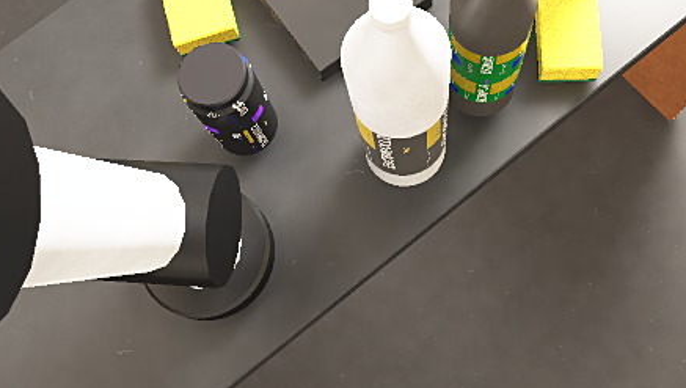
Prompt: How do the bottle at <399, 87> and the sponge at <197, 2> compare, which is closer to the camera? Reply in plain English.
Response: The bottle, by the look of it.

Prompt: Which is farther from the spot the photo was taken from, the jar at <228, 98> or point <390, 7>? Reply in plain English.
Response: the jar at <228, 98>

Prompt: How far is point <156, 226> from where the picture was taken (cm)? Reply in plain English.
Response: Point <156, 226> sits about 52.3 cm away.

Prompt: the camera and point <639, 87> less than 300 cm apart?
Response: Yes

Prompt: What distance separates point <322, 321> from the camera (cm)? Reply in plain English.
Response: I'd estimate 168.2 cm.

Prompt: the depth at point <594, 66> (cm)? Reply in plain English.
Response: It's roughly 76.1 cm from the lens.

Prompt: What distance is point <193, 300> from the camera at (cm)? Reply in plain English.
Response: I'd say 74.4 cm.

